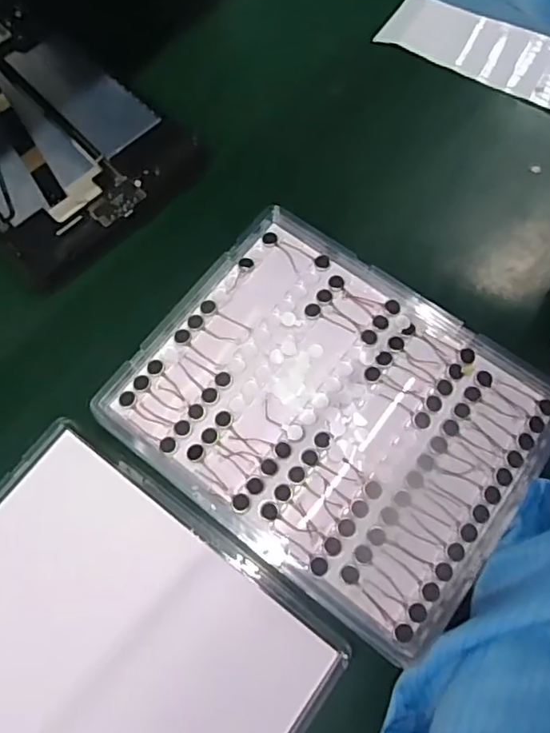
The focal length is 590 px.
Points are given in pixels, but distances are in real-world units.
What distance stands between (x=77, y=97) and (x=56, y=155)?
0.172 feet

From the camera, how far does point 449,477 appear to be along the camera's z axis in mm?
319

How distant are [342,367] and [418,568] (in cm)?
11.4

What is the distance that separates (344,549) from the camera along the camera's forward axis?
0.306m

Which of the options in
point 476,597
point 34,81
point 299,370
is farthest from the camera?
point 34,81

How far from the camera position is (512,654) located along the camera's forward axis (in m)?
0.267

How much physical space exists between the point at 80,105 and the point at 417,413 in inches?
12.94

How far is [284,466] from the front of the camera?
0.320m

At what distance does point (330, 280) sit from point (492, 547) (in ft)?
0.566

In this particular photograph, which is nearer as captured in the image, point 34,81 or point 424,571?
point 424,571

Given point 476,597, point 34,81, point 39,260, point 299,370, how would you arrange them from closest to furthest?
point 476,597
point 299,370
point 39,260
point 34,81

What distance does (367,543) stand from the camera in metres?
0.306

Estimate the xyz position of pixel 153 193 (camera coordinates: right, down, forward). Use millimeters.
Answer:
(-84, -121, 409)

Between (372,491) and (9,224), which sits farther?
(9,224)

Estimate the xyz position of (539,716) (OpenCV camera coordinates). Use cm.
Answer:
(11.3, 14.9, 25.5)

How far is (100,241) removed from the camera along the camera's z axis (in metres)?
0.395

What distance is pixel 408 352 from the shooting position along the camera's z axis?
34.3cm

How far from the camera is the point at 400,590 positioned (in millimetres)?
299

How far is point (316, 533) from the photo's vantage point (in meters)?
0.309

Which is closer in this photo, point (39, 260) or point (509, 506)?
point (509, 506)

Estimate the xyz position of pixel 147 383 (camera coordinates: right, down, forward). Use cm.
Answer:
(-7.3, 1.0, 33.8)

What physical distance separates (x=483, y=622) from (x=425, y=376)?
13.0 centimetres

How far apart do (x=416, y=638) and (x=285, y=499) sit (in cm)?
9.3
